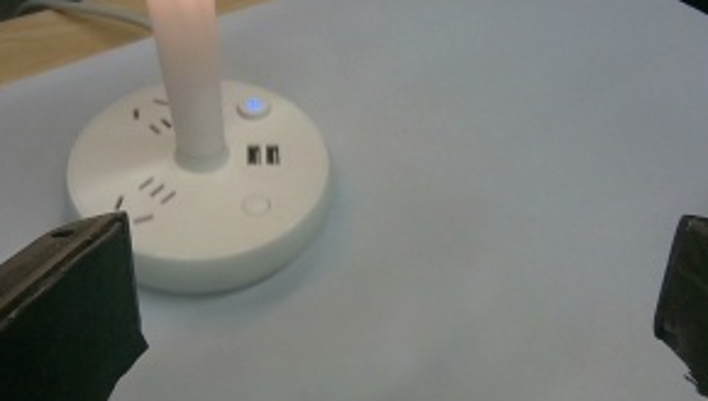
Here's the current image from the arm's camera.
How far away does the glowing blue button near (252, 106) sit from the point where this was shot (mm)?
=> Roughly 262 millimeters.
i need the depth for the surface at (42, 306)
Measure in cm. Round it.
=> Roughly 7 centimeters.
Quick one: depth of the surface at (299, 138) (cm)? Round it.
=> The camera is 25 centimeters from the surface at (299, 138).
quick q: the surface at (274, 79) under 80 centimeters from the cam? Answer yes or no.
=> yes
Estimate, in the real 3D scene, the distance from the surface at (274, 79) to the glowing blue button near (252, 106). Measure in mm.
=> 73 millimeters or so.
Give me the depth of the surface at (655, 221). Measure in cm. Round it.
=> It's about 29 centimeters away.
